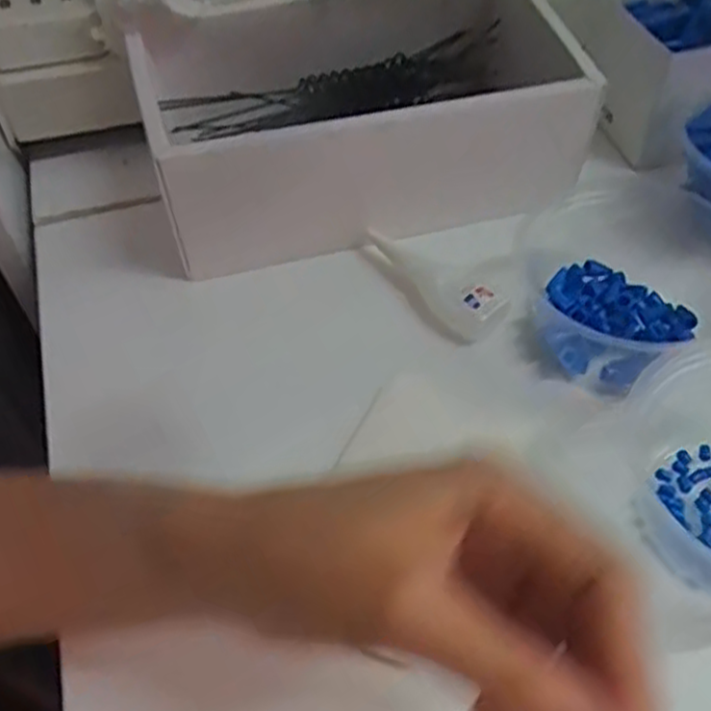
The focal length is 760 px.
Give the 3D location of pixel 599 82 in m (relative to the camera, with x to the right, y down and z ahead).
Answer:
(0.127, -0.142, 0.397)

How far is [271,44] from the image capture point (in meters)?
0.44

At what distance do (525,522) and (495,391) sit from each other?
19.1 centimetres

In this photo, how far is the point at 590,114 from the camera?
405mm

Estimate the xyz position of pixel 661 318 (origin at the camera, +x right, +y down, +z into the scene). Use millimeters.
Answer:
(158, -19, 389)

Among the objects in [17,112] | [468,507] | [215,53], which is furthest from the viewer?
[17,112]

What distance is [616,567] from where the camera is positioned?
184 millimetres

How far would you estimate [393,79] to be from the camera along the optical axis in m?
0.48

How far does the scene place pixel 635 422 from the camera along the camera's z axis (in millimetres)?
357

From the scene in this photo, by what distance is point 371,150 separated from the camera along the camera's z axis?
396 mm

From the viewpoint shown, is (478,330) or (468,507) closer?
(468,507)

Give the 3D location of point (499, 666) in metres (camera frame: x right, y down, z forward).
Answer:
(0.033, 0.070, 0.169)

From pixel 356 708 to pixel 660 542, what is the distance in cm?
14.8

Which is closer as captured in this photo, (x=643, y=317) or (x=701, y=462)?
(x=701, y=462)

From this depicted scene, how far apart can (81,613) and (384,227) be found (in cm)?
26.2

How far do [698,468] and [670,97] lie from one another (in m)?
0.21

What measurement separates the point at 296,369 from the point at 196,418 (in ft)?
0.23

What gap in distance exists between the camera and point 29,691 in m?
0.52

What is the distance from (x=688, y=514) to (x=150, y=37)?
14.24 inches

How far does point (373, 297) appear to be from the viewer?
1.528 feet

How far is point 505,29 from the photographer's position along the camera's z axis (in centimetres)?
46.7

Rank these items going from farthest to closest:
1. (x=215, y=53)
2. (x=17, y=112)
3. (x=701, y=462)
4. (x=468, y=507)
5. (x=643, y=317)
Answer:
(x=17, y=112) → (x=215, y=53) → (x=643, y=317) → (x=701, y=462) → (x=468, y=507)

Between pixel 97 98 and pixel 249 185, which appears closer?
pixel 249 185
